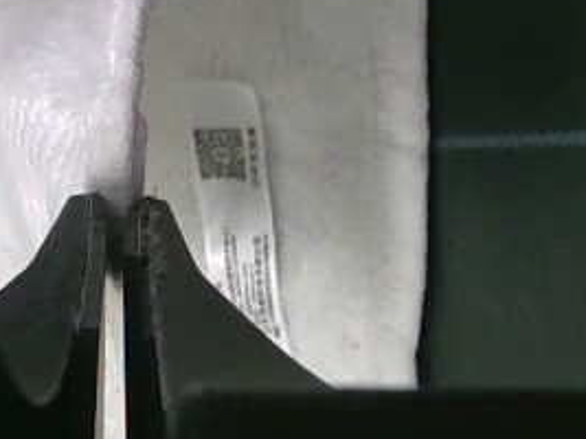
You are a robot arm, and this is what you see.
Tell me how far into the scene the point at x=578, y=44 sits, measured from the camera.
17 centimeters or so.
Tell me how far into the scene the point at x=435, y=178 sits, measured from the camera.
20 centimeters or so.
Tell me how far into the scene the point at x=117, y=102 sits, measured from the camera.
15 centimeters or so.
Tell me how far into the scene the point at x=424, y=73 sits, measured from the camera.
19 centimeters or so.
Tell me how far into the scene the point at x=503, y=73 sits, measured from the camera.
18 centimeters or so.
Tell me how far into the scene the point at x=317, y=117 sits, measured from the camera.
21 centimeters or so.
